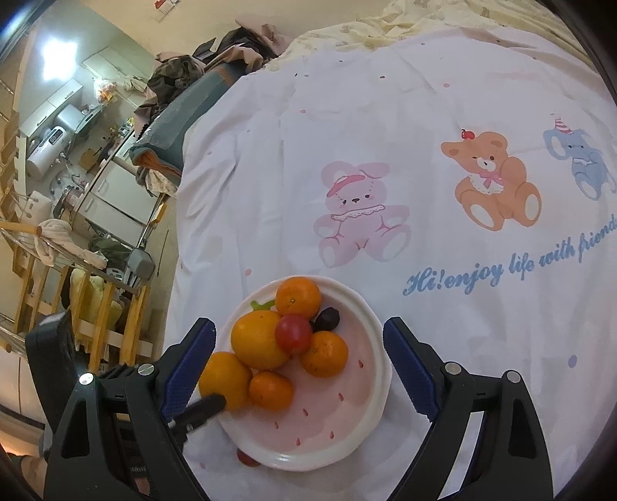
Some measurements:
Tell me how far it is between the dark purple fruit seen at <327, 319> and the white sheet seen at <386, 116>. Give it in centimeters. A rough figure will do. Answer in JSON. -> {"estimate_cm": 30}
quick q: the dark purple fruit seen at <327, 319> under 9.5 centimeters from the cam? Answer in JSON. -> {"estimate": false}
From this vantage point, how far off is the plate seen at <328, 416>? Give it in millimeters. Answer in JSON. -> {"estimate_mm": 184}
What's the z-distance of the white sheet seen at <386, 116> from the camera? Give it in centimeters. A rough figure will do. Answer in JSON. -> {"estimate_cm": 29}
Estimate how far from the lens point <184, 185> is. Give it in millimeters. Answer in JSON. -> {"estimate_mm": 423}
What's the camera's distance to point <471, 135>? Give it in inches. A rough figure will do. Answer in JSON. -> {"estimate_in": 8}
